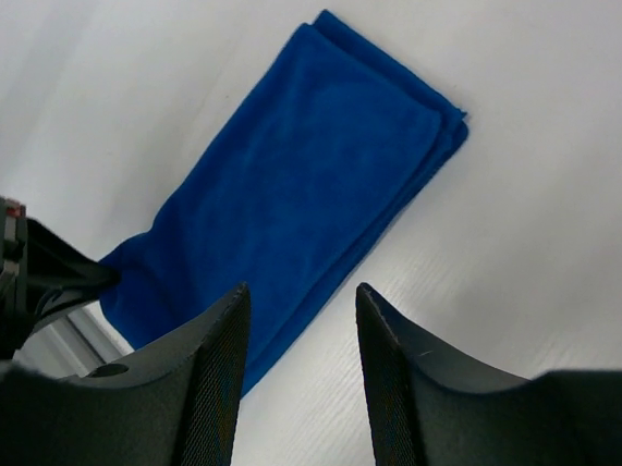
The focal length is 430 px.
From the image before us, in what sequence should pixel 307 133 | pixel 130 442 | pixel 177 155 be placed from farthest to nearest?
1. pixel 177 155
2. pixel 307 133
3. pixel 130 442

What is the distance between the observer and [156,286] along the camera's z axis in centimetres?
33.8

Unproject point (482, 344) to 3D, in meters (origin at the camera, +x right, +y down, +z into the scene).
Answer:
(0.105, 0.068, 0.261)

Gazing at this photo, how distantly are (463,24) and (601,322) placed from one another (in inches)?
8.21

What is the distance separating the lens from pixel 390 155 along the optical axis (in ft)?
0.935

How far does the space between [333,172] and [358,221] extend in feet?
0.131

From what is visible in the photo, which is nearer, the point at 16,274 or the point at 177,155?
the point at 16,274

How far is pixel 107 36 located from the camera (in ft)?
1.436

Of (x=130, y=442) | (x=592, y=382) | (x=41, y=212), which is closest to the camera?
(x=592, y=382)

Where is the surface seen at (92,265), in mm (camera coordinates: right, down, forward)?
(-157, 23, 301)

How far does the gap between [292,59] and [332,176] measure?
0.093 metres

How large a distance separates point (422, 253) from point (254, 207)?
0.130m

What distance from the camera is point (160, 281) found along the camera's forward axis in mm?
339

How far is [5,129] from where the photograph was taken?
48.7 cm

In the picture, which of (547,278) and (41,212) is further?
(41,212)

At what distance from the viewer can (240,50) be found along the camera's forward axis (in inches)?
14.37

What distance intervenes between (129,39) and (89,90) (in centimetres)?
6.8

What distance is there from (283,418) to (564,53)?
0.306 m

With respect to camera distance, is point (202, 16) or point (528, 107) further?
point (202, 16)

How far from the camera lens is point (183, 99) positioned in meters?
0.384

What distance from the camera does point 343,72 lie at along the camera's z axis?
0.986 ft

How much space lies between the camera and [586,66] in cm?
25.7

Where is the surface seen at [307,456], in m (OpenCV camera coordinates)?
(-0.002, 0.158, 0.297)
